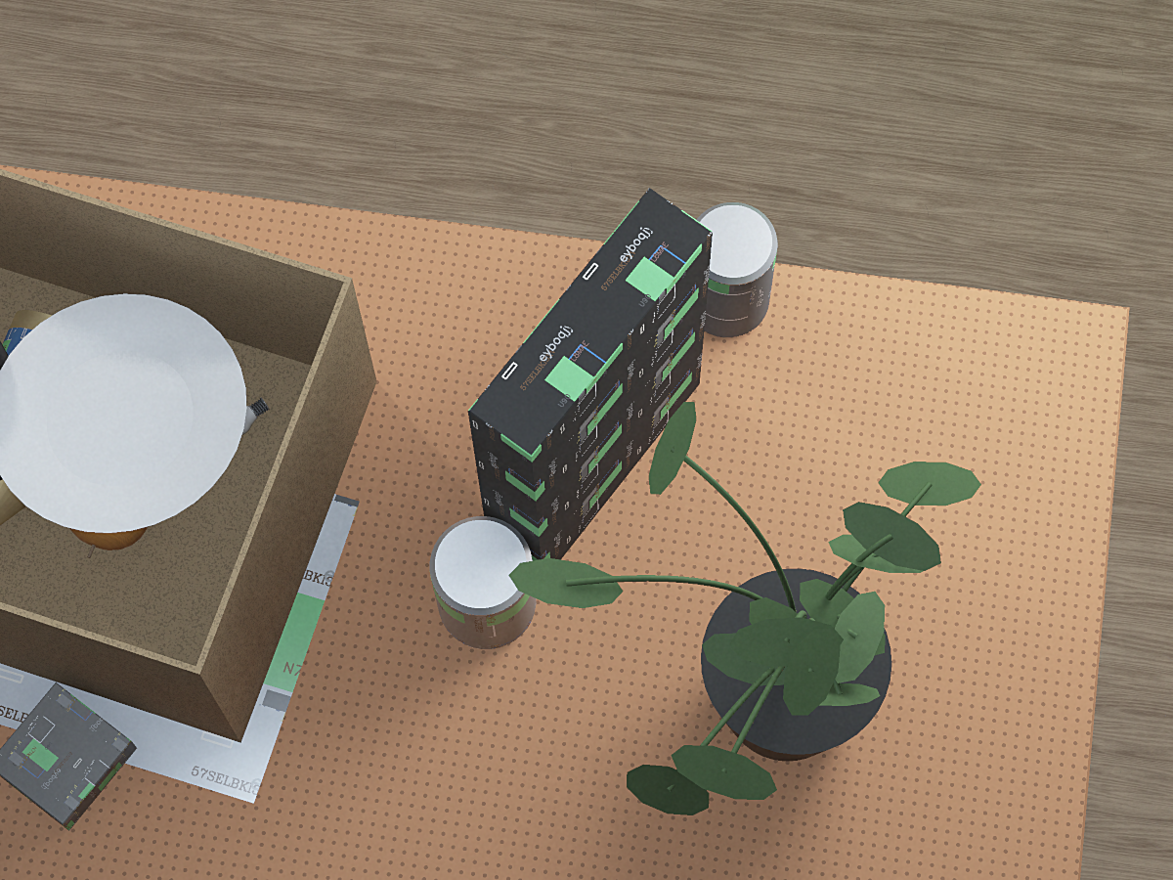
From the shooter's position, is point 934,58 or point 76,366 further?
point 934,58

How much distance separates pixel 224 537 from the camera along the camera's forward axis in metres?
2.158

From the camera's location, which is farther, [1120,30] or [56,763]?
[1120,30]

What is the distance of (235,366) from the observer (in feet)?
6.663

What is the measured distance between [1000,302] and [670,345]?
0.336 meters

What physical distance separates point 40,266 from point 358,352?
280mm

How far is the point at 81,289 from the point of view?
2.212 m

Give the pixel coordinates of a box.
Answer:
(63, 756)

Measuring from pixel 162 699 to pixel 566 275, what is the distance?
465 mm

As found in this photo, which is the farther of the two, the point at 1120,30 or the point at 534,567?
the point at 1120,30

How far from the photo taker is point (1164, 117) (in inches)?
124.95

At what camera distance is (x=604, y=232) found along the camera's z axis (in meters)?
3.137

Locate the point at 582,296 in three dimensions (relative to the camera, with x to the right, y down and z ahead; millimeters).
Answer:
(-3, -95, 1885)

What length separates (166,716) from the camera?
210.8 cm

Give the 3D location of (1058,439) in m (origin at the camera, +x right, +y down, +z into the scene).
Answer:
(0.362, 0.000, 2.179)

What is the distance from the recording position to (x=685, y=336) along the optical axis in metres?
2.038

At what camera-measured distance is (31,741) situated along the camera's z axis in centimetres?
208.6

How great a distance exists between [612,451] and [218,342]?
295 mm
